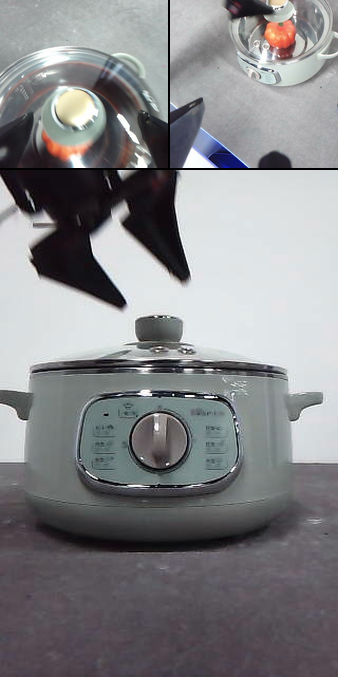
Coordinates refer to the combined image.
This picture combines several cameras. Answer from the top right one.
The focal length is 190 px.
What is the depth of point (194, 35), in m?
0.643
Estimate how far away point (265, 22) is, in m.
0.568
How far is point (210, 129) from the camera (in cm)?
48.1
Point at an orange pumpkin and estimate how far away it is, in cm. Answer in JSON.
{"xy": [280, 34], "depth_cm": 47.0}
